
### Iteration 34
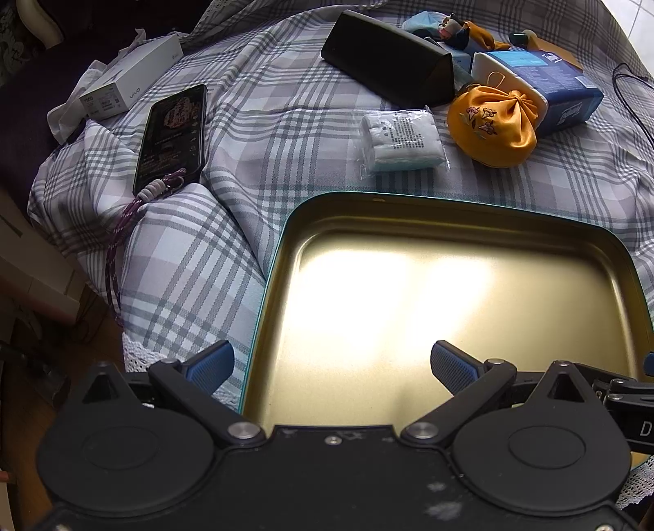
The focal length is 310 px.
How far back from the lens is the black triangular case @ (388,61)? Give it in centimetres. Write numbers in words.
twenty-six centimetres
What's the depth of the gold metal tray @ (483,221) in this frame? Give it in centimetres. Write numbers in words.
twenty-two centimetres

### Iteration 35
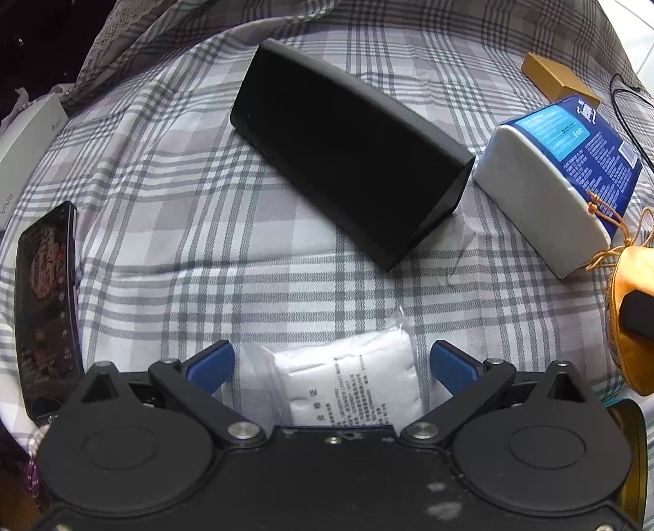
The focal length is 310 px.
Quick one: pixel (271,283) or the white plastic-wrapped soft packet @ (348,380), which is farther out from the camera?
pixel (271,283)
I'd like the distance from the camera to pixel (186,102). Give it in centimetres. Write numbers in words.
twenty-four centimetres
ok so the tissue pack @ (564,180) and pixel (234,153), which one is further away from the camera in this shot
pixel (234,153)
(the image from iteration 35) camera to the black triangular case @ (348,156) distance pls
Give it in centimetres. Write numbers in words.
sixteen centimetres
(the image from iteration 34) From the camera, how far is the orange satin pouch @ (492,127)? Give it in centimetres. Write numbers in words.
twenty centimetres
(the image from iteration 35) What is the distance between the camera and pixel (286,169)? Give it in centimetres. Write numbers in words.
nineteen centimetres
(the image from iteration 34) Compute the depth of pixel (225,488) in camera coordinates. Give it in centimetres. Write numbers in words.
four centimetres
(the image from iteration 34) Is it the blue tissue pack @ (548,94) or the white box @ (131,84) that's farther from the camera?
the white box
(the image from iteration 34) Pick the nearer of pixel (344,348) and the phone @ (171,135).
pixel (344,348)
